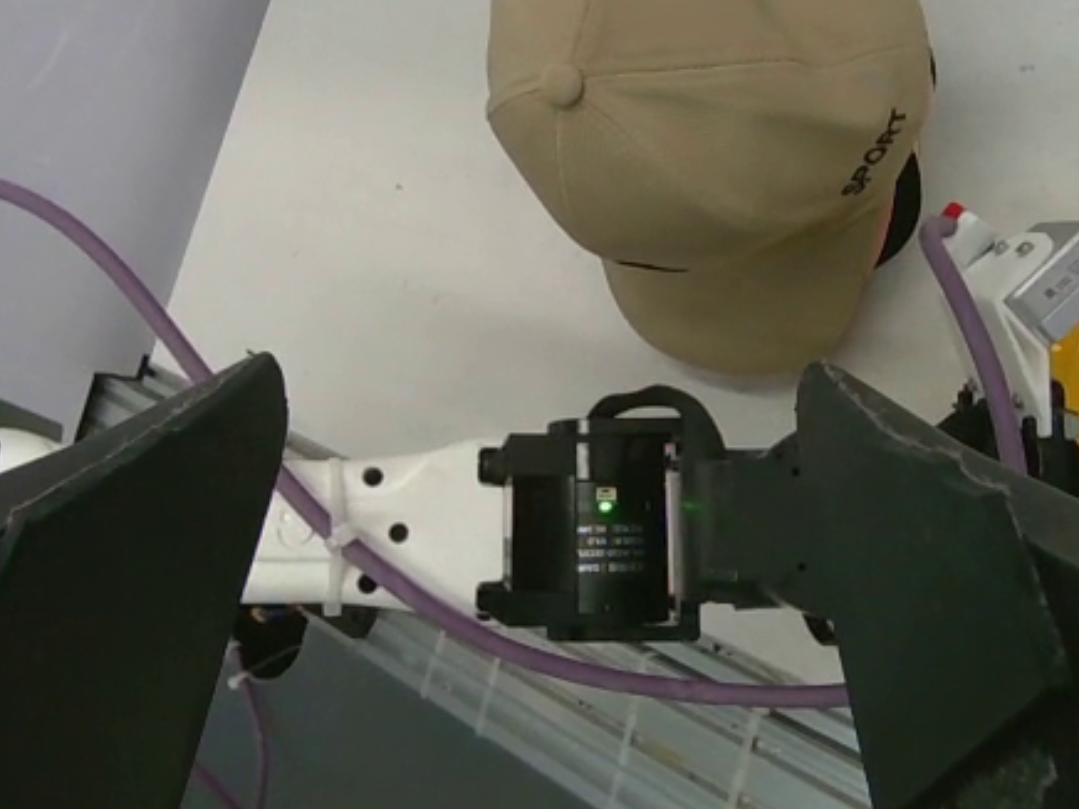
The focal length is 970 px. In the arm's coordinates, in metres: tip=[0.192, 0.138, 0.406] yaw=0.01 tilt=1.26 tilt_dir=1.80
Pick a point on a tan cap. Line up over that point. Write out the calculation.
Tan cap: at (709, 55)
Spot straight below the gripper: (1033, 520)
Offset right in the picture: about -0.047 m
Offset up in the picture: about 0.152 m
Picture right, in the arm's axes = (cos(yaw), sin(yaw)) = (cos(0.01), sin(0.01)) = (1.000, 0.010)
Picture up, in the arm's axes = (-sin(yaw), cos(yaw)) = (-0.010, 1.000)
Move = offset right * picture right + offset up * picture up = -0.047 * (1.000, 0.010) + 0.152 * (-0.010, 1.000) = (-0.049, 0.152) m
New position = tip + move = (0.192, 0.138) + (-0.049, 0.152) = (0.143, 0.290) m
Length of the move = sqrt((-0.049)^2 + 0.152^2) = 0.160 m
Lined up already (within 0.02 m)? 0.160 >= 0.02, so no
